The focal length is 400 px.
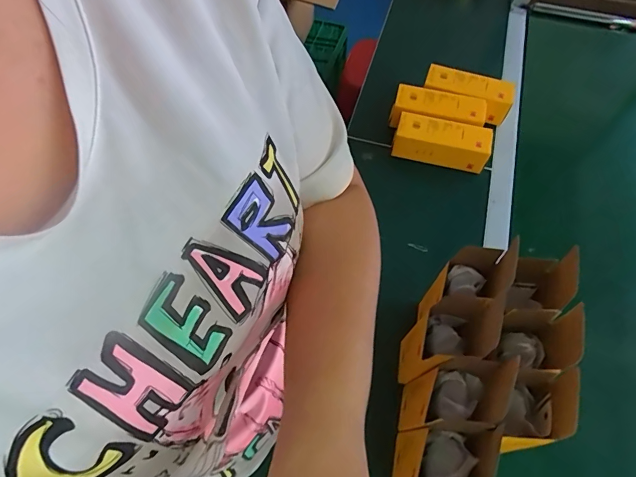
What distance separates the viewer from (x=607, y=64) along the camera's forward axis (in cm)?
106.0

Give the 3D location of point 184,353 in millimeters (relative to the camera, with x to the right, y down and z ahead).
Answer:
(-67, 58, 202)

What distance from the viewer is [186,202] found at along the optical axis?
209mm

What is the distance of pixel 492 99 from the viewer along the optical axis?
813mm

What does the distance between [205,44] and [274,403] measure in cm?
33.4

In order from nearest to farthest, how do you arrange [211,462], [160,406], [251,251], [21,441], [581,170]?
[21,441], [160,406], [251,251], [211,462], [581,170]

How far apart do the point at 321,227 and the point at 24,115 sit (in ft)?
0.656

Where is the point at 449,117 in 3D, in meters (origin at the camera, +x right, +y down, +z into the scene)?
(0.251, -0.230, 0.764)

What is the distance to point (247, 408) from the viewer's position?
37.7 cm

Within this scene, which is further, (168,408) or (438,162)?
(438,162)

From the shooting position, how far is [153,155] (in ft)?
0.664

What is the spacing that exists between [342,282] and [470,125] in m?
0.605

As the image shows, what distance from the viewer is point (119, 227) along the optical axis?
19.8 cm

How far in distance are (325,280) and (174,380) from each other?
126 mm

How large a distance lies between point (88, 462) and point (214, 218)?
0.125 meters

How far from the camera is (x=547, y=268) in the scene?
0.500 m

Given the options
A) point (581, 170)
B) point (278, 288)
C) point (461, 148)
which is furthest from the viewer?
point (581, 170)

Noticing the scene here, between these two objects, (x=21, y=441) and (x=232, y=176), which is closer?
(x=21, y=441)

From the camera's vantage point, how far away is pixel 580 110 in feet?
4.004

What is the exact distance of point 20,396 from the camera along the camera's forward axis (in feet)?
0.519

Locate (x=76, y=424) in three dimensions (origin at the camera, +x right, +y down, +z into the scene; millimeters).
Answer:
(-102, 79, 169)

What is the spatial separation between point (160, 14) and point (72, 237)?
116mm

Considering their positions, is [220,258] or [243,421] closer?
[220,258]
